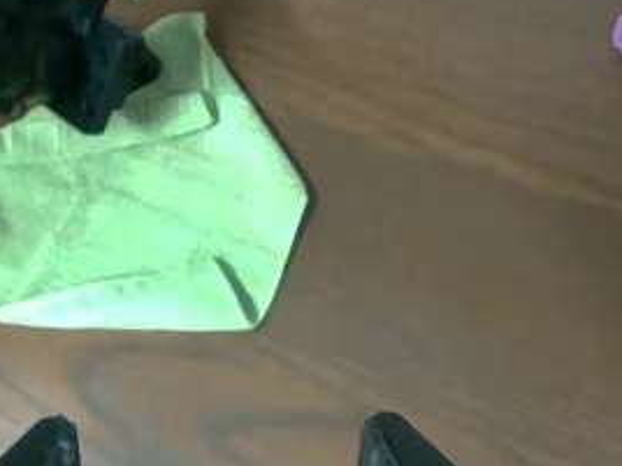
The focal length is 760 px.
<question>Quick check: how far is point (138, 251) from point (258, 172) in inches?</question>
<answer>3.9</answer>
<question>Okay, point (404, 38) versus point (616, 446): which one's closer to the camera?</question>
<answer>point (616, 446)</answer>
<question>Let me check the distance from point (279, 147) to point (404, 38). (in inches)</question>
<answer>5.2</answer>
